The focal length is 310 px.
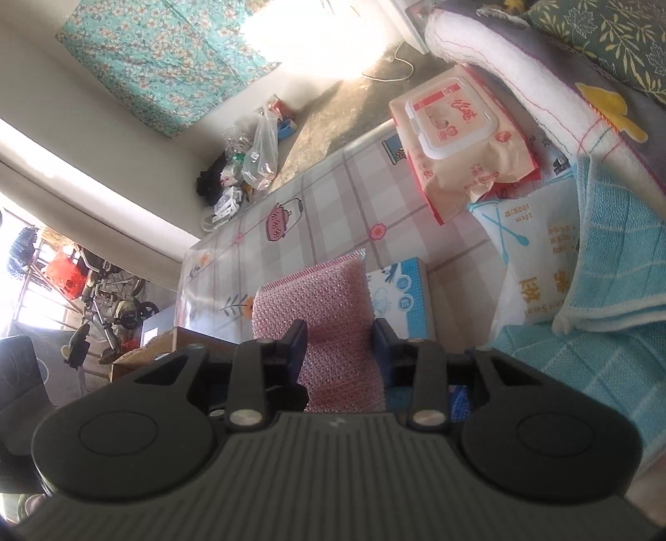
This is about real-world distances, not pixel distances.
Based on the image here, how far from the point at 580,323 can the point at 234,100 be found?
184.4 centimetres

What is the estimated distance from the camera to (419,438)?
5.1cm

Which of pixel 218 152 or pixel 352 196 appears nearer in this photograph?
pixel 352 196

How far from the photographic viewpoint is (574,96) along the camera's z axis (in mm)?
157

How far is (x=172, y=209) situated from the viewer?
1.532m

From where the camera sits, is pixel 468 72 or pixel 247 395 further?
pixel 468 72

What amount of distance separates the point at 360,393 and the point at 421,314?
13.5 cm

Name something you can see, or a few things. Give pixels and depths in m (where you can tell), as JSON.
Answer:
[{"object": "cotton-swab bag", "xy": [529, 250], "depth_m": 0.192}, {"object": "blue towel", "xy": [616, 258]}, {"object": "blue-white box", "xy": [404, 291], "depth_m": 0.273}]

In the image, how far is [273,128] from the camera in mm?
1476

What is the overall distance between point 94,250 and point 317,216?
61.18 inches

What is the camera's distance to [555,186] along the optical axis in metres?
0.188

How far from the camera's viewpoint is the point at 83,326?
1548 mm

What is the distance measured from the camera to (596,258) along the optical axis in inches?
5.05

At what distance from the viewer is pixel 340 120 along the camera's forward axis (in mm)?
1396

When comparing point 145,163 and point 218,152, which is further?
point 218,152

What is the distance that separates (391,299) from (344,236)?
12.4 cm

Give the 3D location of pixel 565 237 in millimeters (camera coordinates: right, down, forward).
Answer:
(159, -11, 175)

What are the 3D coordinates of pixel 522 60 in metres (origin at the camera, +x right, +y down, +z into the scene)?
(0.157, -0.164, 0.193)
